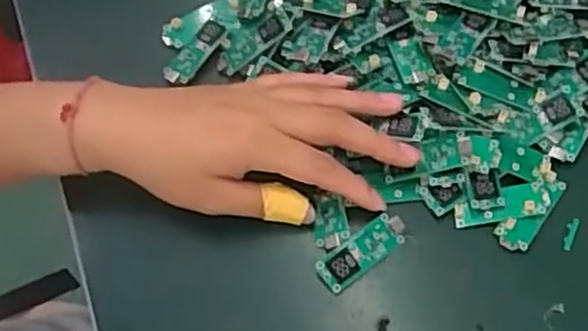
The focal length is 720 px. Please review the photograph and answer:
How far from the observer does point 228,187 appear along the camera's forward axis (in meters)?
0.372

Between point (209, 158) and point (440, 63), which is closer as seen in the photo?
point (209, 158)

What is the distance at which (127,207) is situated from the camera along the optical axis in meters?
0.403

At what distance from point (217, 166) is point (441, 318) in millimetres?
139

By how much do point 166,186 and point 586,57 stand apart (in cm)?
24.8

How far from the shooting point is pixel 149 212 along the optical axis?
0.403m

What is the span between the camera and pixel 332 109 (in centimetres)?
38.4

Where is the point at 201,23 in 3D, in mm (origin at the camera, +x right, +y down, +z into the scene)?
(-56, -86, 452)

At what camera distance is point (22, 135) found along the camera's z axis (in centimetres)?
38.4

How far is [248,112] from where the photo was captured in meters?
0.373

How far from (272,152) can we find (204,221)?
0.065 meters

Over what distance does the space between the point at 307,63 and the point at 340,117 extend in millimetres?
48

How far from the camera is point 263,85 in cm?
39.6

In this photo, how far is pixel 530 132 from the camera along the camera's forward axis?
392mm

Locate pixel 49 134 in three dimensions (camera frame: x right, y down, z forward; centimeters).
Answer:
(-12.4, -1.5, 38.0)

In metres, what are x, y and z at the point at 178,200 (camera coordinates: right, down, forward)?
(-0.059, 0.018, 0.379)

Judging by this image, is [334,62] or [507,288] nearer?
[507,288]

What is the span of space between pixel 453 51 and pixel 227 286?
0.179 m

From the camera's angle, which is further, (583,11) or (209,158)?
(583,11)

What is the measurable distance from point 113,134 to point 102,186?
45 mm

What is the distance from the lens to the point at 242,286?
1.248 ft
